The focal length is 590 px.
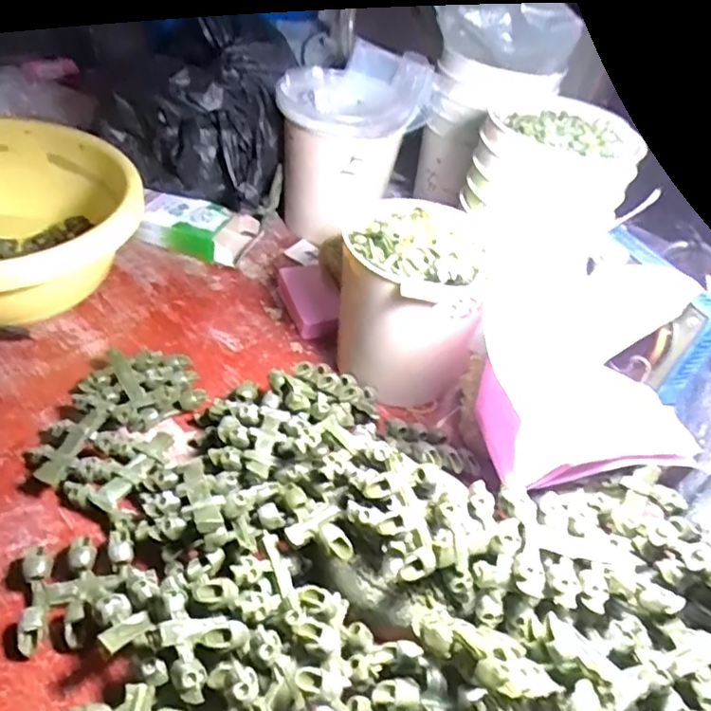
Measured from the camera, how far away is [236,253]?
1.873 feet

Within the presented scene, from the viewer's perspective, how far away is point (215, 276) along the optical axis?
0.540m

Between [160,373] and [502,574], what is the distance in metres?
0.260

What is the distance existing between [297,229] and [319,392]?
25.1cm

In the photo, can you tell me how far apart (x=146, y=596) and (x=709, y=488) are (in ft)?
1.099

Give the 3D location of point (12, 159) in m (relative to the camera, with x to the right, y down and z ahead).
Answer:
(-0.291, -0.166, 0.499)

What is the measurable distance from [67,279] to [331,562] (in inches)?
10.33

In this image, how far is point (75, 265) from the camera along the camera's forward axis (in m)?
0.398

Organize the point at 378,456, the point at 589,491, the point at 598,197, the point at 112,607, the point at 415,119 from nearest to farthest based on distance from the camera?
1. the point at 112,607
2. the point at 378,456
3. the point at 589,491
4. the point at 598,197
5. the point at 415,119

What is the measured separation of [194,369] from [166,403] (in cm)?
4.2

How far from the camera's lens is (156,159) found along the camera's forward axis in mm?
562

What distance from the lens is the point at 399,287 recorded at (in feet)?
1.208

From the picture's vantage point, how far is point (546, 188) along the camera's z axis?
42.6 centimetres

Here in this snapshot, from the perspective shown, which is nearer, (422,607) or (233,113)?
(422,607)

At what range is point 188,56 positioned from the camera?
56.1 centimetres

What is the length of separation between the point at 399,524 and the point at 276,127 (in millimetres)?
423

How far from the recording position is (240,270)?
1.801 ft

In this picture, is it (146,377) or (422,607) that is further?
(146,377)

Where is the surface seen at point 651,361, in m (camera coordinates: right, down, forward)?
(0.231, 0.005, 0.458)

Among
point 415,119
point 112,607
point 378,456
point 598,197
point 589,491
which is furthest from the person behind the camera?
point 415,119

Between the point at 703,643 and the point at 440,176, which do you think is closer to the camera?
the point at 703,643

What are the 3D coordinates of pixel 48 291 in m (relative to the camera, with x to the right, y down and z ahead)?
(-0.213, -0.045, 0.409)

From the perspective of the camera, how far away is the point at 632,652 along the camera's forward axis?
30.6cm
